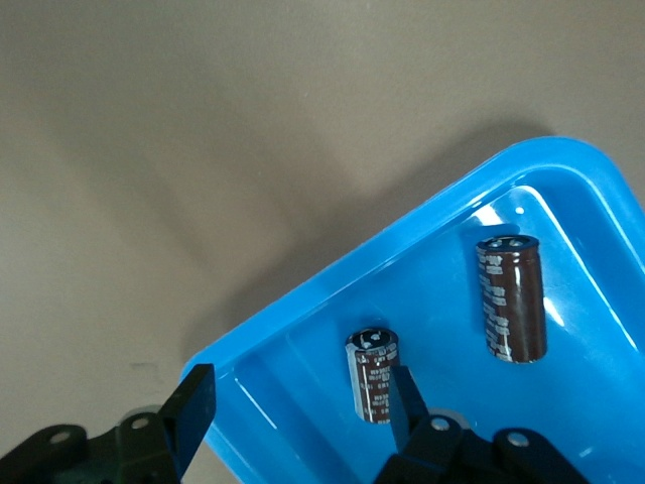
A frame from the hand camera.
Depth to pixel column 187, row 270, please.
About 24.6 cm.
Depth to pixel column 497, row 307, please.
About 19.7 cm.
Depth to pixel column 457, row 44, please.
About 19.4 cm.
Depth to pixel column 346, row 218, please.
About 22.4 cm.
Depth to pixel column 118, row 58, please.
About 21.7 cm.
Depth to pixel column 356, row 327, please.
About 23.7 cm.
